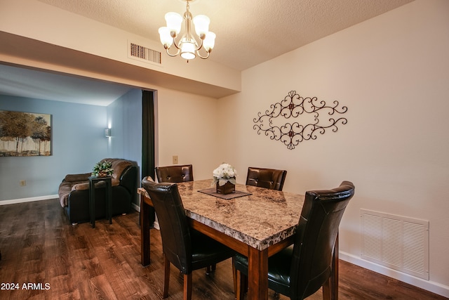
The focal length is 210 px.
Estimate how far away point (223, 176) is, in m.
1.746
